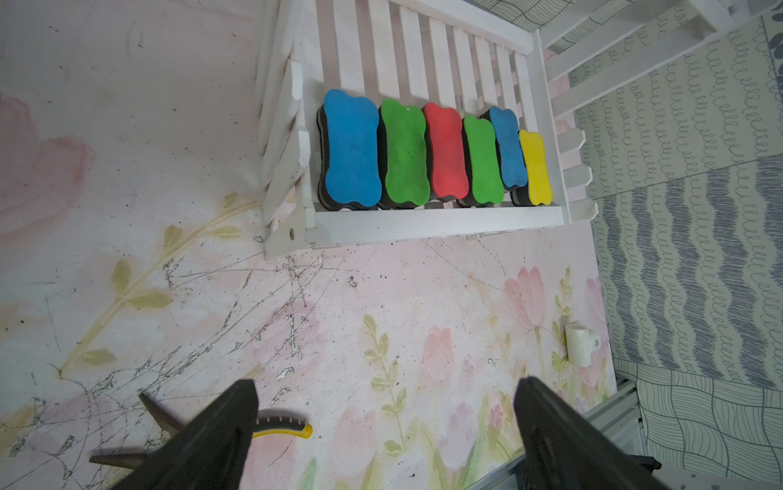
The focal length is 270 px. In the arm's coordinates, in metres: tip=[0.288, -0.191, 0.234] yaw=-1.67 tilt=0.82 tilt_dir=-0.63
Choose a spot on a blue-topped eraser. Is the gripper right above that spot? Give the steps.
Blue-topped eraser: pixel (349, 188)
Spot straight below the gripper: (285, 334)
Error right in the picture ≈ 0.008 m
Error up in the picture ≈ 0.095 m
Picture right, in the arm's axes = (cos(yaw), sin(yaw)) = (cos(-1.67), sin(-1.67)) = (-0.099, -0.995)
Picture up, in the arm's axes = (-sin(yaw), cos(yaw)) = (0.995, -0.099)
Move = error right · picture right + error up · picture up = 0.008 · (-0.099, -0.995) + 0.095 · (0.995, -0.099) = (0.094, -0.017) m
Target = tip + move = (0.288, -0.191) + (0.094, -0.017) = (0.382, -0.208) m
Distance to move = √(0.094² + (-0.017)²) = 0.096 m
Lined up (within 0.02 m)? 0.096 ≥ 0.02, so no
